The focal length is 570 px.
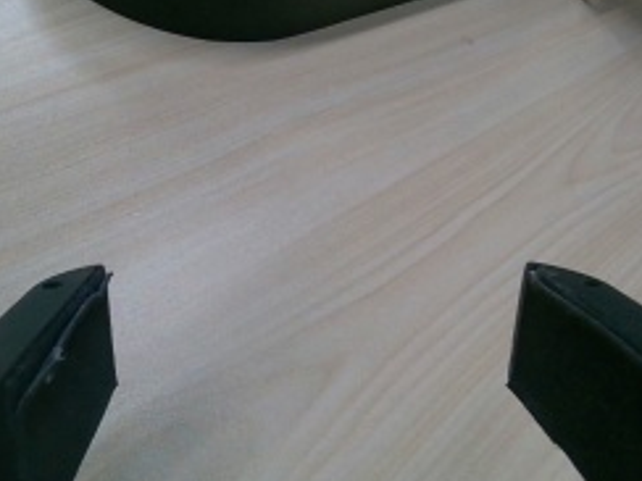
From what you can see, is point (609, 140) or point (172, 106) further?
point (609, 140)

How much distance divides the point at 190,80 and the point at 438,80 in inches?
4.27

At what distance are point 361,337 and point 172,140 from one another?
8.7cm

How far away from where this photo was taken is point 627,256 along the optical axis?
0.234 meters

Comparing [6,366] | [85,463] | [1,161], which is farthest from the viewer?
[1,161]

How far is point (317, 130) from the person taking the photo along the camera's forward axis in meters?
0.210

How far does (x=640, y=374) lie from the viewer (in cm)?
7.3

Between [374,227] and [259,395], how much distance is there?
0.073 meters

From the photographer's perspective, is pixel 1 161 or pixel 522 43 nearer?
pixel 1 161

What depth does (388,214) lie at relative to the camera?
201 mm

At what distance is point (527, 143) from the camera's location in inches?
9.86

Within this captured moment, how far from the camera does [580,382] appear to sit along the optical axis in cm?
8.4

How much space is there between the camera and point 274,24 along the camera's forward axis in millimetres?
222

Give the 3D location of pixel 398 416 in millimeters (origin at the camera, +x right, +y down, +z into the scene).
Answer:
(21, 50, 162)

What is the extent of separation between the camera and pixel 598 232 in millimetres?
235

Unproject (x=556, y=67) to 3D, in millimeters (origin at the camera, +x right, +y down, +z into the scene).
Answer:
(112, -83, 290)

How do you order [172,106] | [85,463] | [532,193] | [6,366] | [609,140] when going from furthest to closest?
[609,140]
[532,193]
[172,106]
[85,463]
[6,366]

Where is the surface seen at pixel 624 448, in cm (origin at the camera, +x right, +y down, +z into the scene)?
(3.8, 2.7, 7.6)

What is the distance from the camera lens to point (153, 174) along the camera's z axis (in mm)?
174

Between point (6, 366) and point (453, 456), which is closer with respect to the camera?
point (6, 366)

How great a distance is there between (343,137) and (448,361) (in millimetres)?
88

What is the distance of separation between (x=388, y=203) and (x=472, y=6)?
146mm

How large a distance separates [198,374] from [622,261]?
0.560 feet
